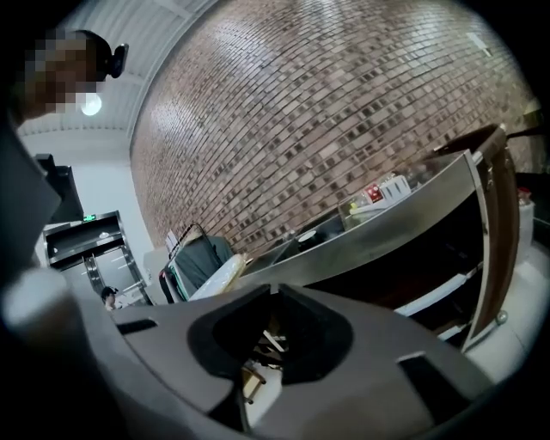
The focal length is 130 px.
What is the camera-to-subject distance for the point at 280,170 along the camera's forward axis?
0.76m

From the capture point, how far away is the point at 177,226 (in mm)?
1443

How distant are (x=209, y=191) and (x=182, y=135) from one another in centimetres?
76.9

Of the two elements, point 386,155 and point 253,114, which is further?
point 253,114

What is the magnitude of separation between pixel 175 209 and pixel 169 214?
0.783ft

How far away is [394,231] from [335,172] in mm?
538

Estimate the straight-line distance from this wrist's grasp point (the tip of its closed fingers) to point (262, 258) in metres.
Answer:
0.48

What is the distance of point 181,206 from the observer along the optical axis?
1.30 metres

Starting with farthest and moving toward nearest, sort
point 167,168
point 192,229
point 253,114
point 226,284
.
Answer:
point 167,168, point 192,229, point 253,114, point 226,284

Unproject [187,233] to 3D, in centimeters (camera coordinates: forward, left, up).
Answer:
(96.8, 74.0, -12.8)

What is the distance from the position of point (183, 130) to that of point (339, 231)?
1.67 m

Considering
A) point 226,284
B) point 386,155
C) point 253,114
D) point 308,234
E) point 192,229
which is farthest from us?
point 192,229

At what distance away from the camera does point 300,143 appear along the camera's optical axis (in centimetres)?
67.4

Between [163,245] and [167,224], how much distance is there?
0.61 m

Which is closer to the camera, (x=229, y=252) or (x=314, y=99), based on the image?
(x=314, y=99)

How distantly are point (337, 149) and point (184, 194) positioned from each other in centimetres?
145.7

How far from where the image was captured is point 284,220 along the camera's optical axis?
32.25 inches

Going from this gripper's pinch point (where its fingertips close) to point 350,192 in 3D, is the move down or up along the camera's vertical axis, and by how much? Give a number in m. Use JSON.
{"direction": "up", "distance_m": 0.193}

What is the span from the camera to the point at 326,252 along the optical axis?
0.808ft

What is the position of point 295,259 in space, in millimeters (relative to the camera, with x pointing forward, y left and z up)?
(279, -43, -91)

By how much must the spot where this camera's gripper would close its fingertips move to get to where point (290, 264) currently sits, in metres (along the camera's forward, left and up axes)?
(0.181, -0.040, -0.053)

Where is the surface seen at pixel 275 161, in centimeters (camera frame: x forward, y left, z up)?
(75.5, 0.2, 34.9)

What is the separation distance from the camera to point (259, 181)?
2.717 feet

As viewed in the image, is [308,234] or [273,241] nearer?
[308,234]

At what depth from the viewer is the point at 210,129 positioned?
90.0 centimetres

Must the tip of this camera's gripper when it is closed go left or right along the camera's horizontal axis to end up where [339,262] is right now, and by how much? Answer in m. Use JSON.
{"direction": "right", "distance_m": 0.135}

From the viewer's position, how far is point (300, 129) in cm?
65.2
